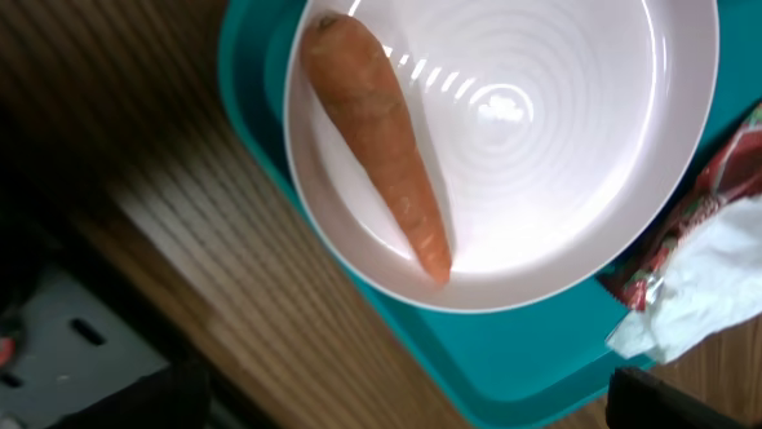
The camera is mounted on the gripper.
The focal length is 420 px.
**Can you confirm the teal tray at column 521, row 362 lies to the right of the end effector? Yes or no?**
yes

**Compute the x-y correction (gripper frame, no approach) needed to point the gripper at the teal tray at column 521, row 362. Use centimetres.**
right: 7.2 cm; down: 12.2 cm

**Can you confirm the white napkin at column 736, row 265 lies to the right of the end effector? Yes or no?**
yes

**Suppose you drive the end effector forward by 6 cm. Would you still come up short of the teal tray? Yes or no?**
yes

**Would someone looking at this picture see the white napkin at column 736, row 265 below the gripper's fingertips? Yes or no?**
no

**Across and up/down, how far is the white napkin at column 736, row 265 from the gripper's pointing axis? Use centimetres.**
right: 17.5 cm; down: 4.1 cm

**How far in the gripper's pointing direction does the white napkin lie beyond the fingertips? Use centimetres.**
12.2 cm

